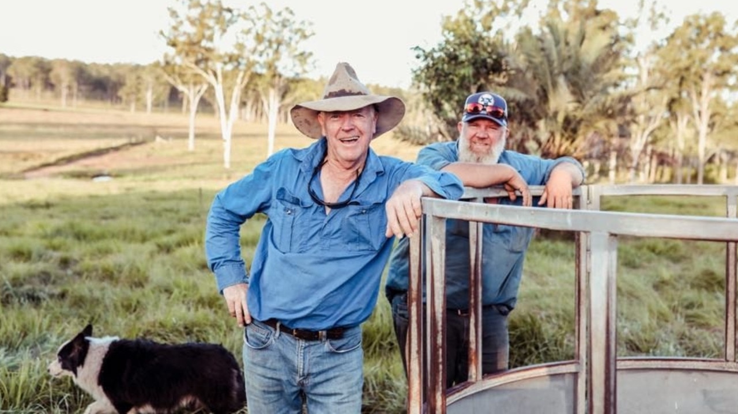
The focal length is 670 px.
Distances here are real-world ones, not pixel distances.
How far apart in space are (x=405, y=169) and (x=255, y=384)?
0.93 metres

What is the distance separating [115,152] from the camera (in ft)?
119

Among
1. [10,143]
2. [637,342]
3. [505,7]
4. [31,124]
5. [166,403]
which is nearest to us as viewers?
[166,403]

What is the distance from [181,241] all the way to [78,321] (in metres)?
3.88

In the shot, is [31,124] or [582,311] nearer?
[582,311]

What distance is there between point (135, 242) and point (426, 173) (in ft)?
26.2

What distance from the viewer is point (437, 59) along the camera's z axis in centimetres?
1252

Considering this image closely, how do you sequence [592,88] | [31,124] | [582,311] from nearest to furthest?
[582,311]
[592,88]
[31,124]

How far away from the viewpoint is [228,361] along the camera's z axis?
14.0 feet

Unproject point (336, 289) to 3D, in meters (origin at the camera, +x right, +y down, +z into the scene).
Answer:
(-0.11, 0.28, 2.25)

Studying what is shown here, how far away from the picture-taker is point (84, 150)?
34.1 m

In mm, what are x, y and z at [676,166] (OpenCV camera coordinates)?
(17881, -2351, 38812)

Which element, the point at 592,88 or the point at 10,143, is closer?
the point at 592,88

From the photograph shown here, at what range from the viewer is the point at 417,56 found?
1277cm

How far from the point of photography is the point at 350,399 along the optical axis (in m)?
2.34

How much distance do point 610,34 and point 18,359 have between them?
11613 mm

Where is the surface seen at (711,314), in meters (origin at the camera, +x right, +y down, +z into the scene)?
(3.18, 1.00, 6.19)

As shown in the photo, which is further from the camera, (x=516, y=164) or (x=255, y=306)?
(x=516, y=164)

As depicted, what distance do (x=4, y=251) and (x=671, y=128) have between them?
3896 centimetres

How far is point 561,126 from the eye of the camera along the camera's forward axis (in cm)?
1163

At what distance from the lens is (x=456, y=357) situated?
316 cm

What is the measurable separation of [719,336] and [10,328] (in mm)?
5639

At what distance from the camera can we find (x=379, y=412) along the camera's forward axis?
4.10m
